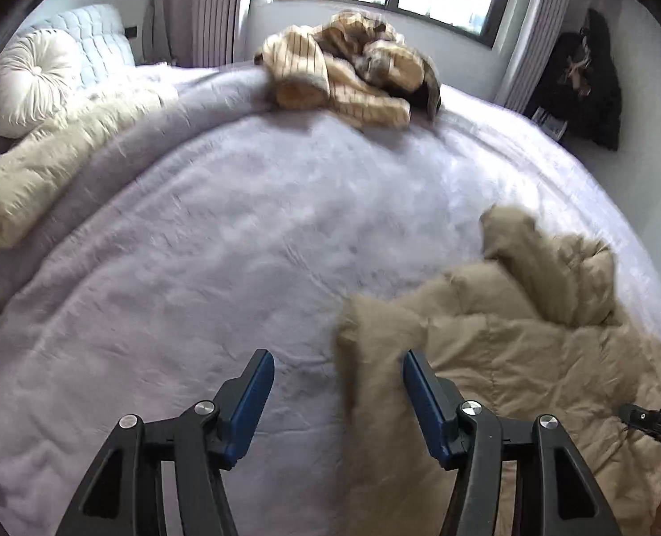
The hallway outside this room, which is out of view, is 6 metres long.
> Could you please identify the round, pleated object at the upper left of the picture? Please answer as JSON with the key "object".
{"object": "cushion"}
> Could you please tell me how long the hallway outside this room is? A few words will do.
6 metres
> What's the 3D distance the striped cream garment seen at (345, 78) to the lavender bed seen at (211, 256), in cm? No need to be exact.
47
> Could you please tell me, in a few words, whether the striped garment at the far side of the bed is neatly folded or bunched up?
Bunched up
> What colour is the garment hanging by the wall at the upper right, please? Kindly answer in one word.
Black
